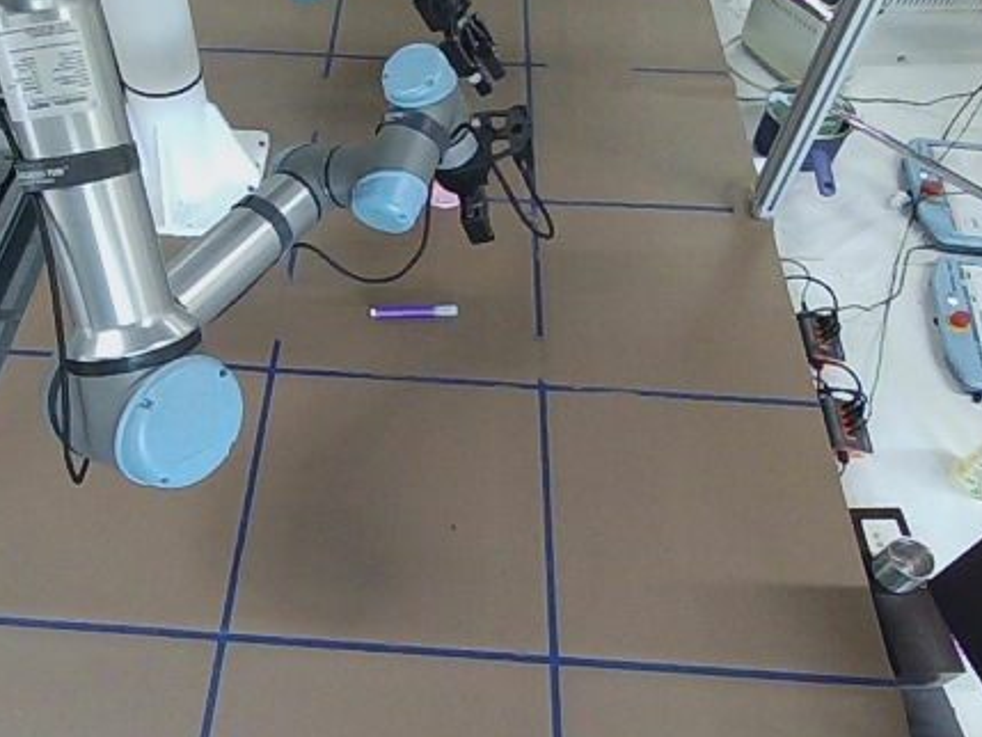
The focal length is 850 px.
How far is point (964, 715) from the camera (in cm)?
106.5
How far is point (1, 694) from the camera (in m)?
0.985
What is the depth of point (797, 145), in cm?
130.0
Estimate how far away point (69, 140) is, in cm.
62.5
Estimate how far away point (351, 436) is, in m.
1.188
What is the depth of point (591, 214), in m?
1.453
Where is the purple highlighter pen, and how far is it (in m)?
(429, 312), 1.314 m
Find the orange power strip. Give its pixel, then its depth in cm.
(822, 335), 137.5 cm
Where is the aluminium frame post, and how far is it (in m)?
(861, 21), 1.133 m
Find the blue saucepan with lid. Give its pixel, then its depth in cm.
(838, 120), 162.9 cm
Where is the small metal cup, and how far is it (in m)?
(905, 566), 1.095 m
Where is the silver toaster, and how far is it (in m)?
(793, 1), 1.746 m
